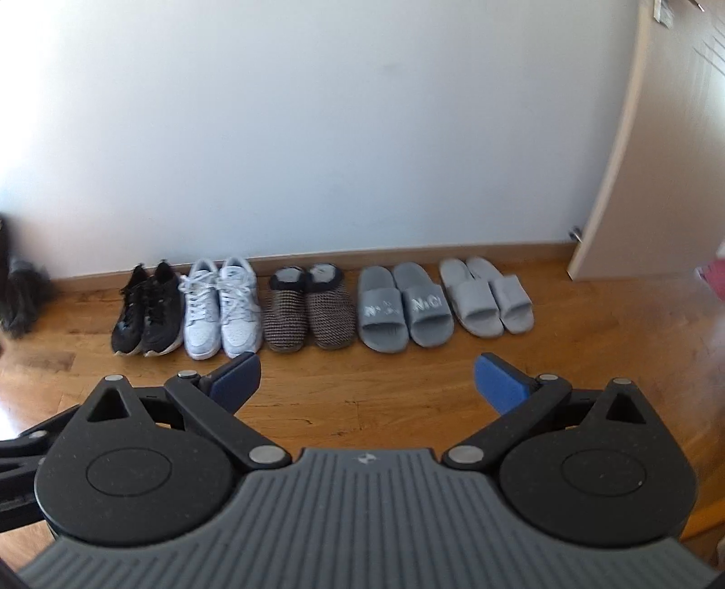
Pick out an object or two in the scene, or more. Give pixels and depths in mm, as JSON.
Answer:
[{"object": "wooden floor", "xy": [362, 394], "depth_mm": 615}]

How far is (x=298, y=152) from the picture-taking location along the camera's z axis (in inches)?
27.50

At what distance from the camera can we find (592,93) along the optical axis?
617 millimetres

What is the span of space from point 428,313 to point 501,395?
61.3 cm

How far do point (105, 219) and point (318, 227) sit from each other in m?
0.627

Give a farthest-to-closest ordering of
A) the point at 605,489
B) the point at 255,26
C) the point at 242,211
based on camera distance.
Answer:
the point at 242,211 → the point at 255,26 → the point at 605,489

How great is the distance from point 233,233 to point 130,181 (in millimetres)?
324

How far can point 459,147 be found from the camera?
0.722 metres

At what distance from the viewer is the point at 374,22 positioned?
522 millimetres

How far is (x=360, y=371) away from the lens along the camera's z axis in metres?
0.653

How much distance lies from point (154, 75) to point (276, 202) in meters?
0.442

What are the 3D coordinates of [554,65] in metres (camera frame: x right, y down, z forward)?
(0.443, -0.521, 0.576)

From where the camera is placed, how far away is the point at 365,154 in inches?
28.26

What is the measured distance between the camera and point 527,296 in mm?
749

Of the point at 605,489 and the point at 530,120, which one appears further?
the point at 530,120

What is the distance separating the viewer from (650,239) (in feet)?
2.489

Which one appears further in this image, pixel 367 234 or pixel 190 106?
pixel 367 234

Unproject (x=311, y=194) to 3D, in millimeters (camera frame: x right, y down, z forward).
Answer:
(-133, -214, 770)
